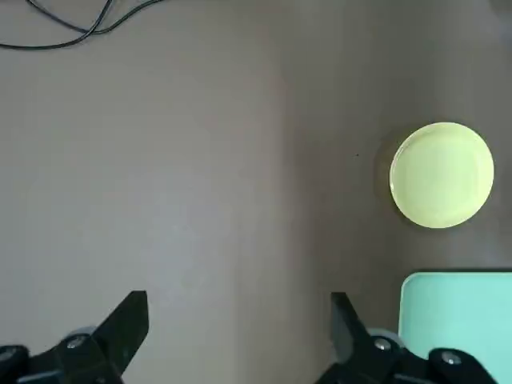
Input: Not the length, the width: how wide is the yellow plate? Use a full sentence.
Output: The physical width of the yellow plate comes out to 19.2 centimeters.
Input: What's the distance from my viewpoint to the yellow plate? Use a full sentence.
Output: The depth of the yellow plate is 55.5 centimeters.
